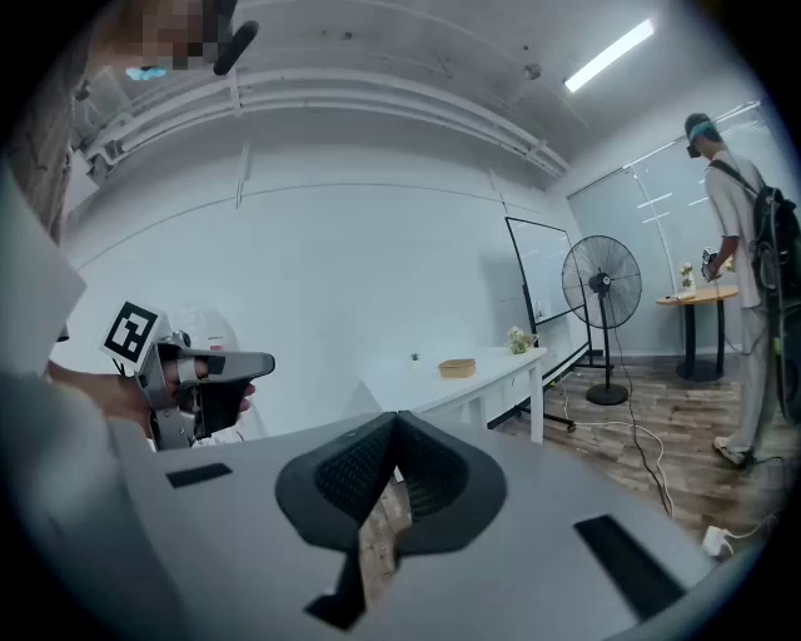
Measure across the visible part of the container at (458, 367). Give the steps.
Actual size ≈ 17.2 cm
Opposite edges: (439, 370), (476, 368)
Size in pixels = √((476 - 439)² + (370 - 368)²) = 37 px
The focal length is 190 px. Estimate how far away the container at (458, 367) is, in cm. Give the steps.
Distance from the camera = focal length · actual size / size in pixels = 190 · 17.2 / 37 = 88.3 cm
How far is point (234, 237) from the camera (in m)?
1.014
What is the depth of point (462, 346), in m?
1.451
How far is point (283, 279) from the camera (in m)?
1.100
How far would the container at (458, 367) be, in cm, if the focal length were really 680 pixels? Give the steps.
Distance from the camera = focal length · actual size / size in pixels = 680 · 17.2 / 37 = 316.1 cm
